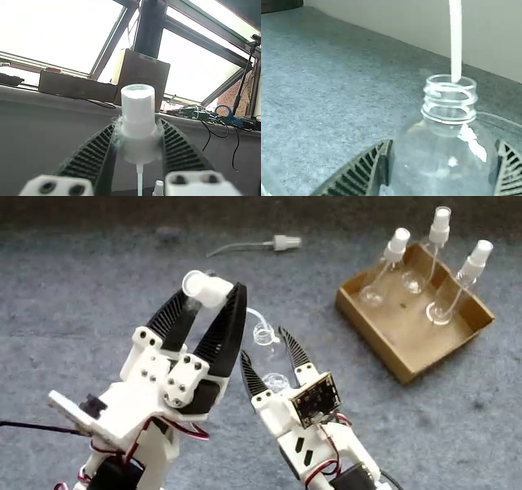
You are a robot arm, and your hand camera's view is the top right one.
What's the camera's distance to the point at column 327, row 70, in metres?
0.455 m.
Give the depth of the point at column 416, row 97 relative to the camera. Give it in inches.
15.6 in.
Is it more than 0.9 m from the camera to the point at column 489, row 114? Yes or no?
No.
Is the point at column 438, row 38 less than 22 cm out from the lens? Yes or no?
No.
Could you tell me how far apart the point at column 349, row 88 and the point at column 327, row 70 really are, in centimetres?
6.8 cm.
